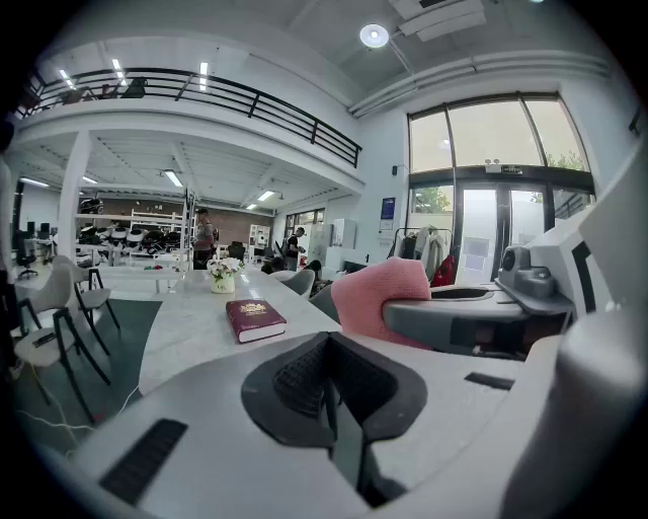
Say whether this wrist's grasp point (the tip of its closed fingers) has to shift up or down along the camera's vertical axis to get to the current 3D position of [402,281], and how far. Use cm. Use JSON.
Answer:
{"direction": "up", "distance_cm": 3.3}

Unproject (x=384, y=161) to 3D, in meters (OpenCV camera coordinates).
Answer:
(1.354, -2.182, 3.022)

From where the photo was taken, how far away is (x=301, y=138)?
255.7cm

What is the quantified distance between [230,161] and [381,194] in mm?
3419

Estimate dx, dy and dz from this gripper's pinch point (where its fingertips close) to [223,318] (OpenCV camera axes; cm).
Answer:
(-38.8, 17.7, 37.9)

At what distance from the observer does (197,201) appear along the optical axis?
14.585 feet

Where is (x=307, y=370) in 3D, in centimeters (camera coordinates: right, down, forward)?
(-1.0, 6.5, 7.6)

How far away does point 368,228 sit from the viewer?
333.5 centimetres

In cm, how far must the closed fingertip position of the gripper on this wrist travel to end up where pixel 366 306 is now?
4.2

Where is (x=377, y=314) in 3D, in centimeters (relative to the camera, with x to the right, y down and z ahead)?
(4.8, 5.3, 13.2)

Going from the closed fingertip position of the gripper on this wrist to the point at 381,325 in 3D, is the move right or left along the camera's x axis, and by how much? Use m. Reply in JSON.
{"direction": "right", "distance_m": 0.043}

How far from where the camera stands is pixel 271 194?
13.529 feet

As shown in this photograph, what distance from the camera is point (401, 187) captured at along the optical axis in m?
2.758

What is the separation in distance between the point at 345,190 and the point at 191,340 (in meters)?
3.631

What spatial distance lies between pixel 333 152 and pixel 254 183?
2406 mm

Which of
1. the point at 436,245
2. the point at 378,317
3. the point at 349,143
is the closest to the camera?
the point at 378,317

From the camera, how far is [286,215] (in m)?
5.558

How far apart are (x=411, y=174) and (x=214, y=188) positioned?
5.624 metres

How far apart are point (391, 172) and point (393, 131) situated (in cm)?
115.2

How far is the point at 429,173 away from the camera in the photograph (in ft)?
8.136

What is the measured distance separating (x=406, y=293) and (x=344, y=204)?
409.0 centimetres

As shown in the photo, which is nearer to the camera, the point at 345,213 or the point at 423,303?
the point at 423,303

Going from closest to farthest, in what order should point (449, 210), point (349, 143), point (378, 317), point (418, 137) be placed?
point (378, 317) < point (449, 210) < point (418, 137) < point (349, 143)

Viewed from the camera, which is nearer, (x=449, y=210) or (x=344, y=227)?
(x=449, y=210)

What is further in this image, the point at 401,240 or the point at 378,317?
the point at 401,240

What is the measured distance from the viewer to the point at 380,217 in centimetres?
311.2

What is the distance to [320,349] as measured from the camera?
0.090 m
